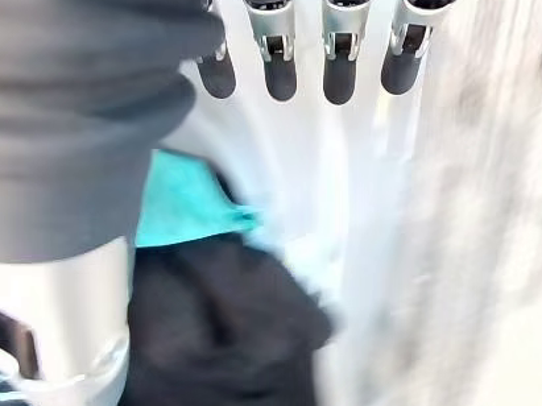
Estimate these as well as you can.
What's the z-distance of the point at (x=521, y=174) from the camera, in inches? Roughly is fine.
~16 in
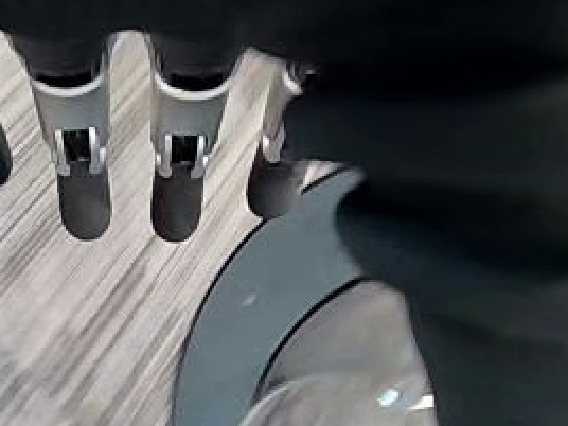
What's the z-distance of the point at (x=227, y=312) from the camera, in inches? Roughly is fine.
~19 in
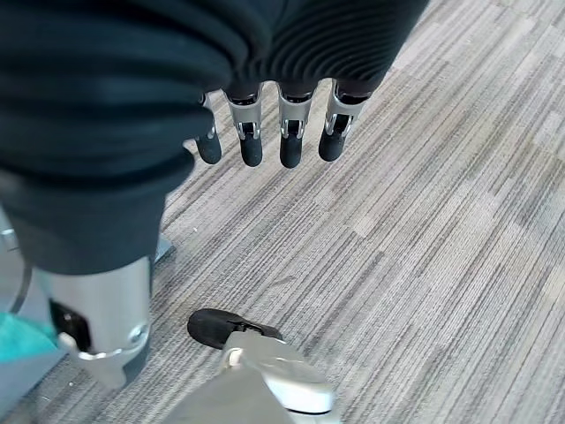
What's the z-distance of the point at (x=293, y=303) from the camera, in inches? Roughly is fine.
~21 in
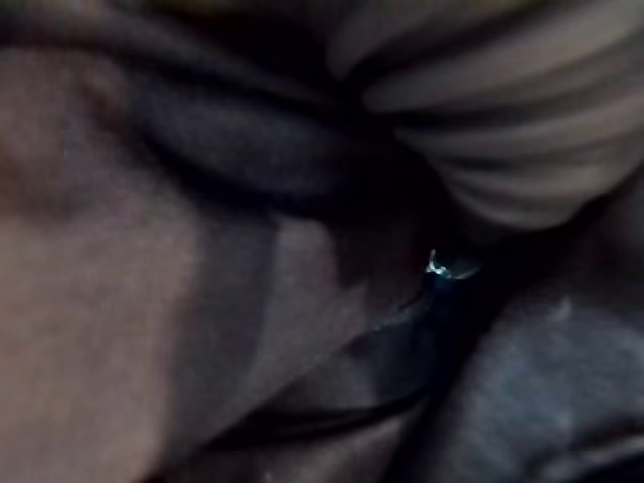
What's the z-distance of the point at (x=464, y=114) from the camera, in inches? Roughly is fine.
~3 in
